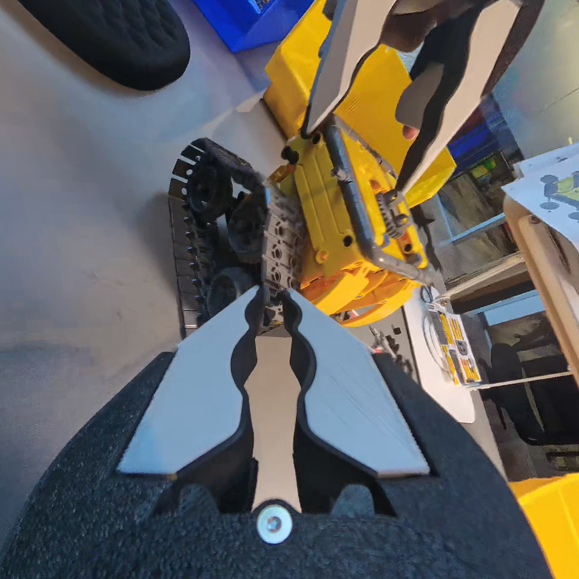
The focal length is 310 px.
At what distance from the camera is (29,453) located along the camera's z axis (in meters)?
0.118

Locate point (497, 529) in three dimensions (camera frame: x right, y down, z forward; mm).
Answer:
(36, 42, 52)

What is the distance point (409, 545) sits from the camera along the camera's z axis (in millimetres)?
46

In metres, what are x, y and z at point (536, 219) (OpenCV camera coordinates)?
(0.273, -0.073, 0.371)

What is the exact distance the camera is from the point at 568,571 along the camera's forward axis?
332 mm

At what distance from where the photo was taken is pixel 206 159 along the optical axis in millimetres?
208

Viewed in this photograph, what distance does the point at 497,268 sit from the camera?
43.0cm

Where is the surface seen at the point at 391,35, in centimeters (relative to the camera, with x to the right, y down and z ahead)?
(6.7, -16.7, 23.3)

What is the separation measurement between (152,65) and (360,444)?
0.956 feet

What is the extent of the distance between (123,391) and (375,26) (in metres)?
0.192

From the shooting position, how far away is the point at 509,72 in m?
4.197

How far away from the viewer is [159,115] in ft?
0.837

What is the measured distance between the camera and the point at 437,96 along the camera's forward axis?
199 mm

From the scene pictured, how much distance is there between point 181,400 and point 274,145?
1.125 ft

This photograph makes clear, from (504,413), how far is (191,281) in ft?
7.308

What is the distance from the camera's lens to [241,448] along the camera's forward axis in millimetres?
67

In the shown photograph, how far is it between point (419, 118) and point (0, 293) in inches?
9.92

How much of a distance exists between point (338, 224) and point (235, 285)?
0.064m
